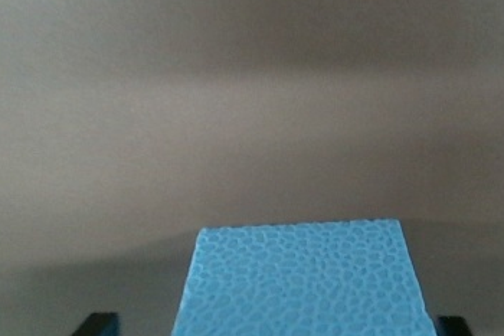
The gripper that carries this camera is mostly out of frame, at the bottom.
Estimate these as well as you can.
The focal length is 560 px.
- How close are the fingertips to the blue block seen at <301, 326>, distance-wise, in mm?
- 37 millimeters
